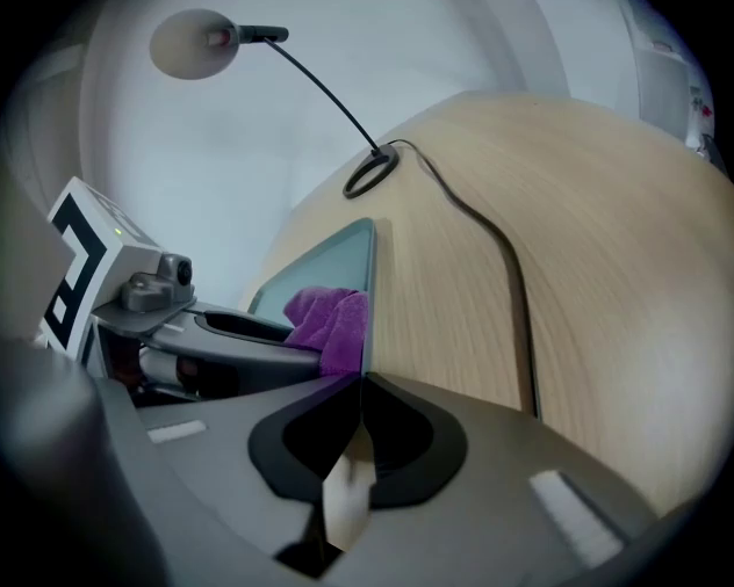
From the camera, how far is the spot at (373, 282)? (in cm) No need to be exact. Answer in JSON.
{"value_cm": 16}

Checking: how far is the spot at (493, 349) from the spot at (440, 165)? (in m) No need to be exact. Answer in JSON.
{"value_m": 0.24}

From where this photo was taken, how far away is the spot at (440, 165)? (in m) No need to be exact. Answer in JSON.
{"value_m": 0.20}

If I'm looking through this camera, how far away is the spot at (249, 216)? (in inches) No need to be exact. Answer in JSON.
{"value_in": 34}

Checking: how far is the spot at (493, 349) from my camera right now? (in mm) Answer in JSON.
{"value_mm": 79}

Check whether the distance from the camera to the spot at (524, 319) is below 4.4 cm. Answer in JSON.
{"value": false}

